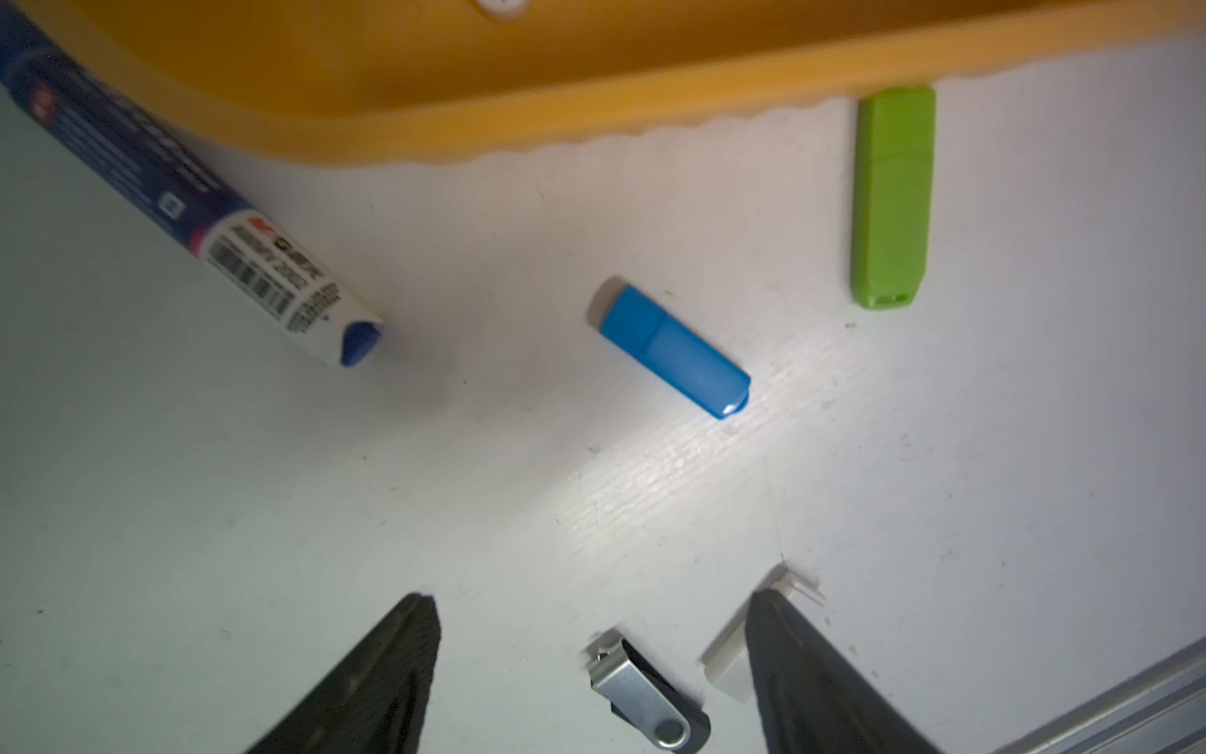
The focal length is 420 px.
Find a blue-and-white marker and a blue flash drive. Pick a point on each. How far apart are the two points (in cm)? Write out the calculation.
Blue-and-white marker: pixel (195, 196), depth ≈ 10.8 cm
Blue flash drive: pixel (674, 352), depth ≈ 13.1 cm
Gap in the image plane ≈ 13.2 cm
Depth gap = 13.1 - 10.8 = 2.3 cm
Distance = sqrt(gap in the image plane^2 + depth gap^2) = sqrt(13.2^2 + 2.3^2) = 13.4 cm
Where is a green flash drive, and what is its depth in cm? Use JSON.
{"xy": [892, 196], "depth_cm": 12.1}
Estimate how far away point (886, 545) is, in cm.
15.9
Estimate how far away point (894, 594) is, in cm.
16.5
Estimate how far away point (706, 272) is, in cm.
13.3
